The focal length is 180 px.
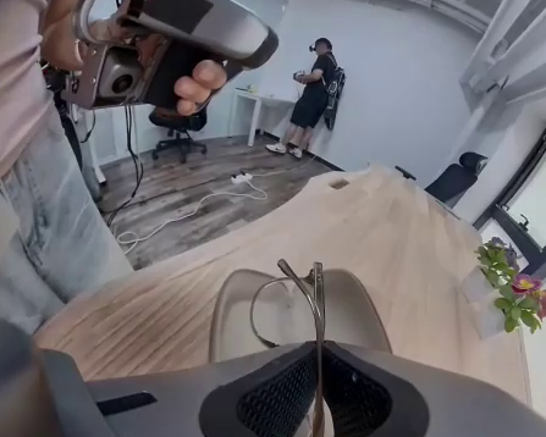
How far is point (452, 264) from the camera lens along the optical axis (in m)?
0.323

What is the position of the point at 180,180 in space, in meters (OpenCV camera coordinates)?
(-0.896, -0.382, 1.790)

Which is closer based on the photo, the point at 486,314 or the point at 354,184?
the point at 486,314

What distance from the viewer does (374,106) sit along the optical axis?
6.979ft

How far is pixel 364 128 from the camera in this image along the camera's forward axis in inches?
91.53

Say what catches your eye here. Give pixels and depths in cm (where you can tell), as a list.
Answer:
- case [356, 302]
- glasses [287, 289]
- person [318, 87]: 239.4 cm

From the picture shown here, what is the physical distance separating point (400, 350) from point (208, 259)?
0.870 ft

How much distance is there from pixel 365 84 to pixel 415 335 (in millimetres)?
2958

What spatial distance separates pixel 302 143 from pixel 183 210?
7.044 ft

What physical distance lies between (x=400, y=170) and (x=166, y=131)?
8.805ft

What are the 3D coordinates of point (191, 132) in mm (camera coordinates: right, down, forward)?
(-1161, -1205, 2547)

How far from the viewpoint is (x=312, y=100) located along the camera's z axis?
250.1 centimetres

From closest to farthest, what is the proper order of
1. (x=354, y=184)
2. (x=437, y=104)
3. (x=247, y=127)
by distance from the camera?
(x=354, y=184) → (x=437, y=104) → (x=247, y=127)

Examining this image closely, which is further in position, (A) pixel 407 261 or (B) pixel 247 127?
(B) pixel 247 127

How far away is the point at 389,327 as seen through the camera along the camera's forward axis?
0.573 feet

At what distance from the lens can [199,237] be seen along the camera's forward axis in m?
1.262

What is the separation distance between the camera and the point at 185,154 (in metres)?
2.240

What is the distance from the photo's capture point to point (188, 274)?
8.17 inches
